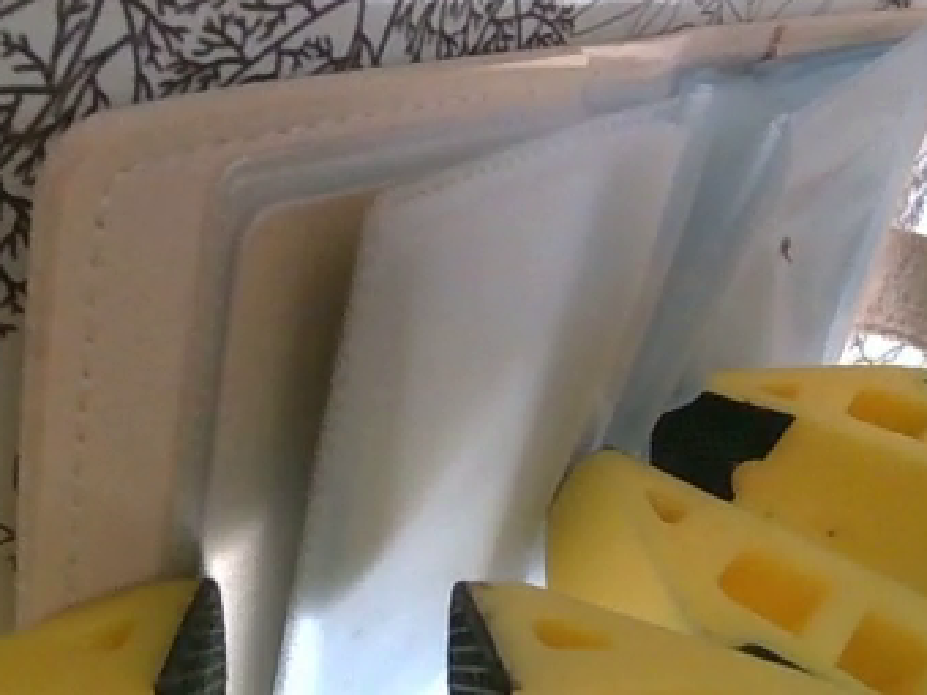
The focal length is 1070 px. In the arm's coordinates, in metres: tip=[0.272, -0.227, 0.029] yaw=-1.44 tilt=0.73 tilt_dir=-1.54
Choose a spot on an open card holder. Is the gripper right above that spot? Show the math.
Open card holder: pixel (96, 374)
Going straight down, the gripper lands at: (288, 583)
Gap right in the image ≈ -0.014 m
Gap up in the image ≈ 0.030 m
Image right, in the arm's axes = (cos(yaw), sin(yaw)) = (cos(-1.44), sin(-1.44)) = (0.130, -0.991)
Image up, in the arm's axes = (-sin(yaw), cos(yaw)) = (0.991, 0.130)
Move = gap right × image right + gap up × image up = -0.014 × (0.130, -0.991) + 0.030 × (0.991, 0.130) = (0.028, 0.018) m
Target = tip + move = (0.272, -0.227) + (0.028, 0.018) = (0.300, -0.209) m
Length of the move = √(0.028² + 0.018²) = 0.033 m
Lined up (within 0.02 m)? 0.033 ≥ 0.02, so no
